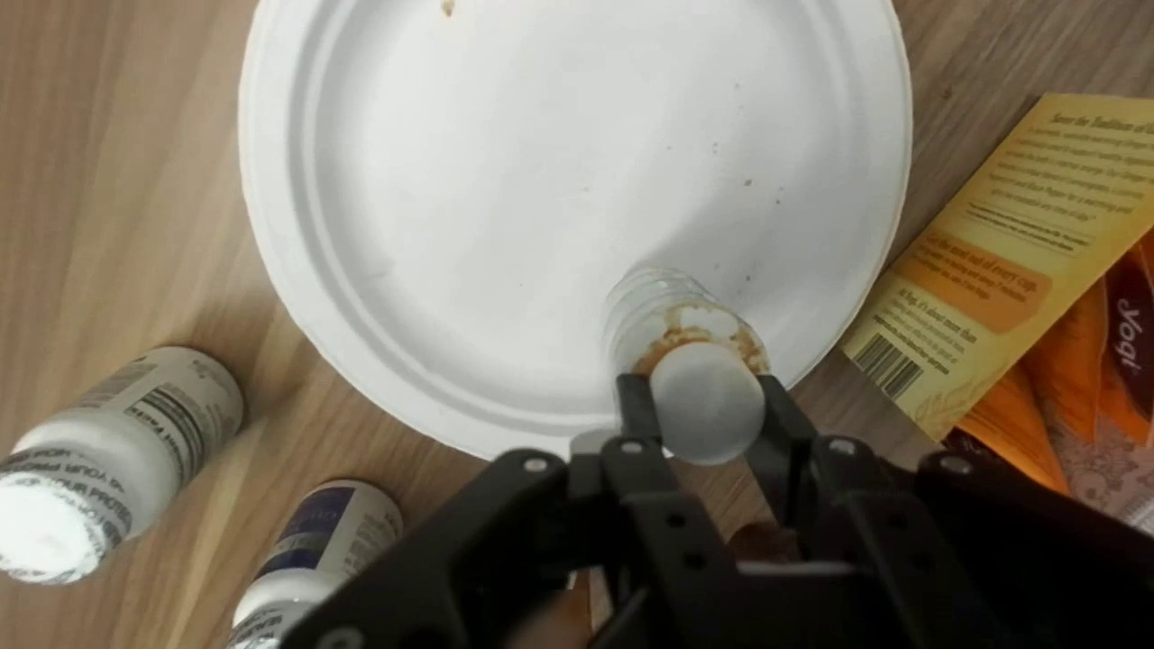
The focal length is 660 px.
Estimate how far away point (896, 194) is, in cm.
22.2
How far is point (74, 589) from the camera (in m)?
0.301
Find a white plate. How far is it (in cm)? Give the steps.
Pixel: (541, 198)
Edges: (255, 232), (894, 232)
Size in pixels = 894 - 255 = 639 px
Physical size ≈ 21.6 cm
Distance from the camera = focal length · physical size / size in pixels = 660 · 21.6 / 639 = 22.3 cm
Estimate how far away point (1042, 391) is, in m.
0.226
